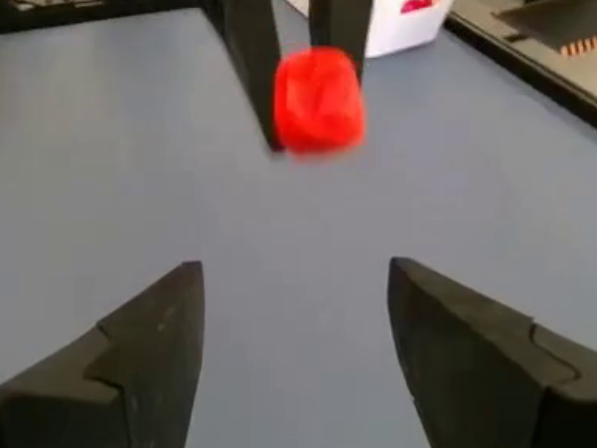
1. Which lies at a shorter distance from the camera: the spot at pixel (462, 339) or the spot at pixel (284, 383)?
spot at pixel (462, 339)
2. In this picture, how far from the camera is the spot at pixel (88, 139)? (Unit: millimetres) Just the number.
419
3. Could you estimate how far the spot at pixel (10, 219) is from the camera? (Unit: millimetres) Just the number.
348
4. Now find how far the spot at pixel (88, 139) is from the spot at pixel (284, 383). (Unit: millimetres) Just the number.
268
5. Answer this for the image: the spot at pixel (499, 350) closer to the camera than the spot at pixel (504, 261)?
Yes
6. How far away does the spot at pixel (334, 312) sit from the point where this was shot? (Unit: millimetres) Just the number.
337
